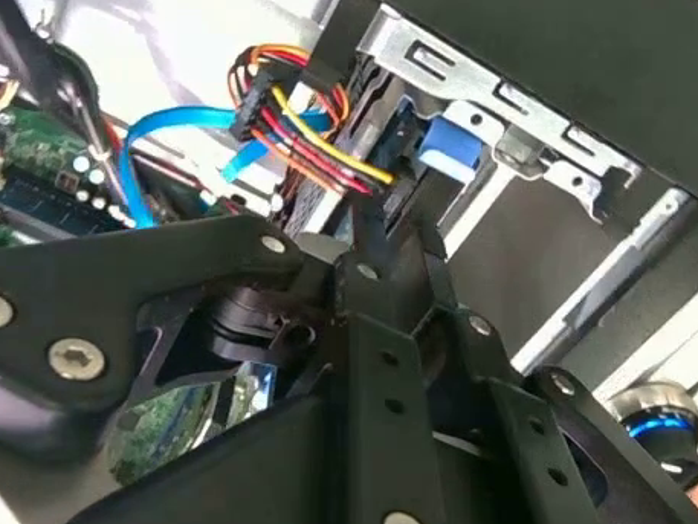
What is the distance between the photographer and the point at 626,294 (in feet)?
0.57

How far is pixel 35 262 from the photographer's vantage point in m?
0.08

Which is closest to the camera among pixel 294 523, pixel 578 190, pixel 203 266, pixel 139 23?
pixel 294 523

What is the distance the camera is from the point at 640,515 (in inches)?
3.79

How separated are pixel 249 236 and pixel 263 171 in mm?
234

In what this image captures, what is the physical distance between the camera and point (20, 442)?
0.06 meters

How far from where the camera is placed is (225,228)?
108 mm

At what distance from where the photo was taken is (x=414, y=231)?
0.500ft

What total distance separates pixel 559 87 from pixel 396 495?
11.3 centimetres

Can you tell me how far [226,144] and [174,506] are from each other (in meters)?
0.29

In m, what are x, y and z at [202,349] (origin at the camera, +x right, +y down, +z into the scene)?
(-0.025, 0.015, 0.104)

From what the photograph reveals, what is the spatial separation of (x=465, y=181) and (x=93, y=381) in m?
0.12

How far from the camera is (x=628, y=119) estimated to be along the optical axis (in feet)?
0.49

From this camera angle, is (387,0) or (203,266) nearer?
(203,266)

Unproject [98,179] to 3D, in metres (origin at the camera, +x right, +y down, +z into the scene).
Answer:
(-0.132, -0.043, 0.318)

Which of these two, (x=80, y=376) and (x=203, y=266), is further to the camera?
(x=203, y=266)

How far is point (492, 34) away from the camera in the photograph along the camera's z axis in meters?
0.14

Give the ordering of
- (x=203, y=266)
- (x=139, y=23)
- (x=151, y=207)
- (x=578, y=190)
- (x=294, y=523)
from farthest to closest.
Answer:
(x=139, y=23) → (x=151, y=207) → (x=578, y=190) → (x=203, y=266) → (x=294, y=523)

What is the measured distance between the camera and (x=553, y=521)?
0.241ft

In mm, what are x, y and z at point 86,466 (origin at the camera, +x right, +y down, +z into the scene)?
(-30, 23, 68)

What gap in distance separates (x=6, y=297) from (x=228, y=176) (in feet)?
0.67

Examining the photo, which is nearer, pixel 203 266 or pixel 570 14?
pixel 203 266

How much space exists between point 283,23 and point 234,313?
0.772 feet
